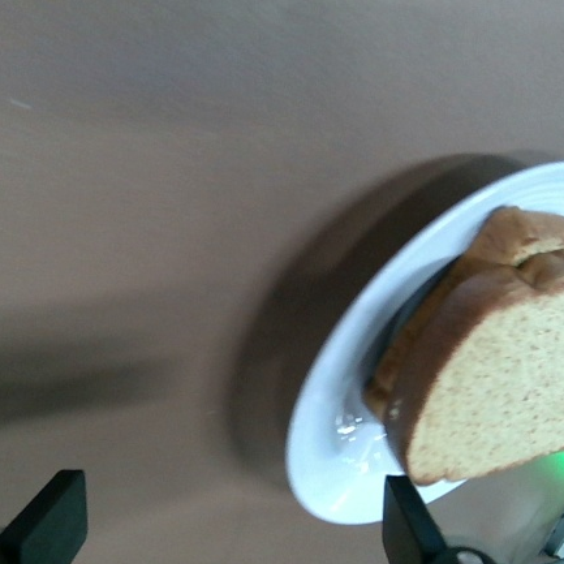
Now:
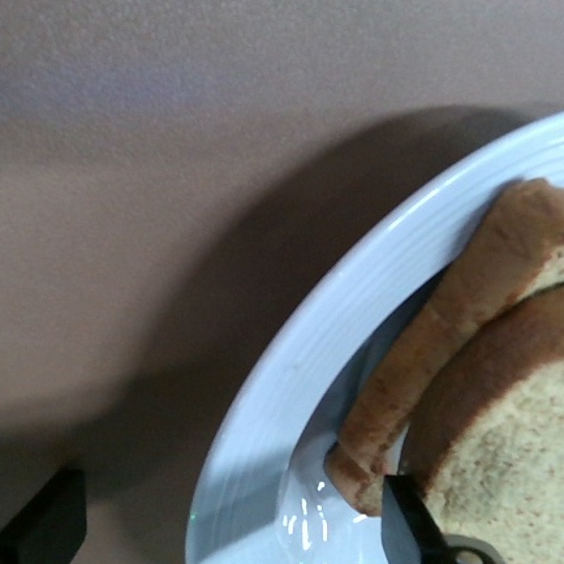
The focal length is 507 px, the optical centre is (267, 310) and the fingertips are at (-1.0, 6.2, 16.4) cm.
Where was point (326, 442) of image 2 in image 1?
[365, 377]
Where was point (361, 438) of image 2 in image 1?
[392, 370]
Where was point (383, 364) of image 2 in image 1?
[411, 319]
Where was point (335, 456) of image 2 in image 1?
[371, 386]
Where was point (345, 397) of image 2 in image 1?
[381, 344]
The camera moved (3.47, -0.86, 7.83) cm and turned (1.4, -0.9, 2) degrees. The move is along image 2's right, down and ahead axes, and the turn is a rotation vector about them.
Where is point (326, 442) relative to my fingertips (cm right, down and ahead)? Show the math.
In image 1: (365, 377)
Lens distortion: small
Without the rotation = (365, 377) rotated by (-1.4, 0.9, -2) degrees = (376, 386)
Shift in y = 386 - 442 = -56 px
Pixels from centre = 386 - 310 = 76 px
Depth = (focal length · move down - pixels from centre · move ahead) / shift = (507 · (-0.86) - 76 · 7.83) / (-56) = (-436.02 - 595.08) / (-56) = -1031.1 / (-56) = 18.4 cm
Right of the camera = (x - centre x) · depth / focal length = (326 - 267) · 18.4 / 507 = 2.1 cm
Down from the camera = (y - centre y) · depth / focal length = (442 - 310) · 18.4 / 507 = 4.8 cm
Offset = (right, down, depth) - fingertips = (2.1, 4.8, 18.4) - (-1.0, 6.2, 16.4) = (3.1, -1.4, 2.0) cm
Between the fingers? no
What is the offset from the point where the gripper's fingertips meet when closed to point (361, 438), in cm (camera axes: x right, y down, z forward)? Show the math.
In image 1: (392, 370)
Lens distortion: small
Without the rotation = (392, 370) rotated by (-1.4, 0.9, -2) degrees = (403, 378)
Shift in y = 378 - 438 = -60 px
Pixels from centre = 378 - 310 = 68 px
Depth = (focal length · move down - pixels from centre · move ahead) / shift = (507 · (-0.86) - 68 · 7.83) / (-60) = (-436.02 - 532.44) / (-60) = -968.46 / (-60) = 16.1 cm
Right of the camera = (x - centre x) · depth / focal length = (361 - 267) · 16.1 / 507 = 3.0 cm
Down from the camera = (y - centre y) · depth / focal length = (438 - 310) · 16.1 / 507 = 4.1 cm
Offset = (right, down, depth) - fingertips = (3.0, 4.1, 16.1) - (-1.0, 6.2, 16.4) = (4.0, -2.1, -0.3) cm
Between the fingers? no
